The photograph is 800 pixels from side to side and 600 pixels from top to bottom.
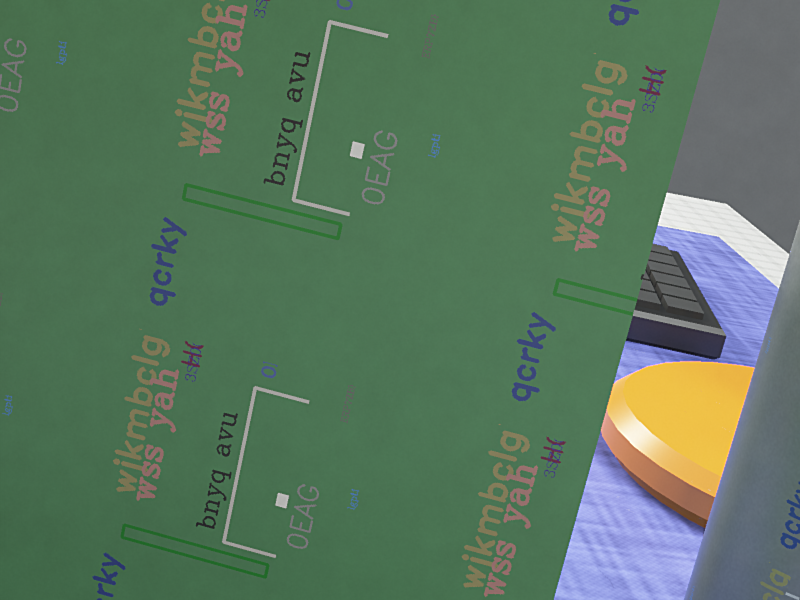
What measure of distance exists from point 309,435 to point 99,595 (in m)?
0.043

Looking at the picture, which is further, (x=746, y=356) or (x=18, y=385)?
(x=746, y=356)

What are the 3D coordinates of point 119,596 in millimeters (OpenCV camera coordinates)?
(-43, 45, 233)

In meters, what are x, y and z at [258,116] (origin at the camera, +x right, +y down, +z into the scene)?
(-0.019, -0.025, 0.210)

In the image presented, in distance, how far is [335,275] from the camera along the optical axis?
21.4cm

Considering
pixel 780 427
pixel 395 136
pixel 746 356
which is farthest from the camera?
pixel 746 356

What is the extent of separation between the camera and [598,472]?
0.502m

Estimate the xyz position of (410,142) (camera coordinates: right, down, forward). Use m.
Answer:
(0.001, -0.021, 0.207)

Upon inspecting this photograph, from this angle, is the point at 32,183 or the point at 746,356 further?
the point at 746,356

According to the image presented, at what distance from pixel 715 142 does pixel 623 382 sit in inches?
113.85

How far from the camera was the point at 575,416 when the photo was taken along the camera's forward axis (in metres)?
0.214

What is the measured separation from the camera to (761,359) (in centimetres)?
33.3

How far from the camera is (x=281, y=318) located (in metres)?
0.217

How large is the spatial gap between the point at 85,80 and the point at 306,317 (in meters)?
0.045

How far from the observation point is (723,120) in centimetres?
332.6

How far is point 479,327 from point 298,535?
42 mm

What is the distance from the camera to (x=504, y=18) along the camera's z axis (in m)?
0.201

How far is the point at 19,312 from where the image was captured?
22.3 centimetres

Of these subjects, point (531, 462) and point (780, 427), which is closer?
point (531, 462)

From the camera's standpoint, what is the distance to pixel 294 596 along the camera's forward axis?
0.748 feet

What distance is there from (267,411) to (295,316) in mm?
15

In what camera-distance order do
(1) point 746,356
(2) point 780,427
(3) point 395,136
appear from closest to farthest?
(3) point 395,136, (2) point 780,427, (1) point 746,356

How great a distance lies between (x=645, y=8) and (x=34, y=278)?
0.094 m
